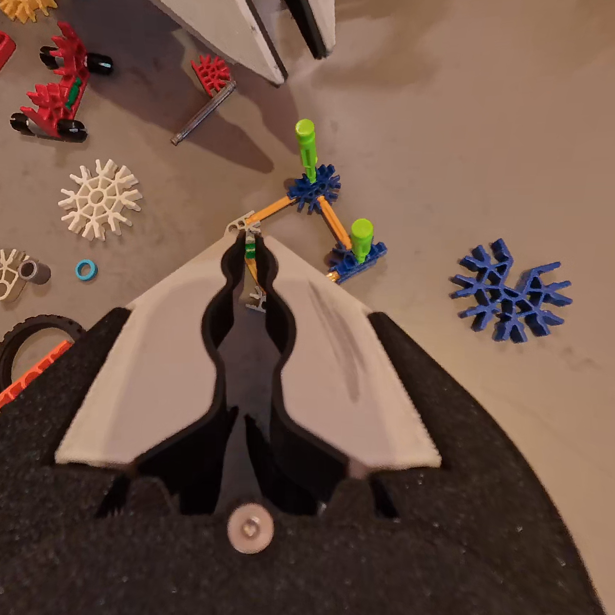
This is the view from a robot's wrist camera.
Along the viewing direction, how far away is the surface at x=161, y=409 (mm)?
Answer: Depth: 70 millimetres.
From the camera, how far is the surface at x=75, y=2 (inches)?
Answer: The depth is 7.3 inches.
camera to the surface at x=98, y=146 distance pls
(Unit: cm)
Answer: The surface at x=98, y=146 sits about 17.2 centimetres away.
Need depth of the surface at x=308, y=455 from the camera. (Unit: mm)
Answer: About 74 millimetres.
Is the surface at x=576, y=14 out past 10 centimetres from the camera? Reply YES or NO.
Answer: YES.
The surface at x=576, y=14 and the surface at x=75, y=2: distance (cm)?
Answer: About 24.2 centimetres.
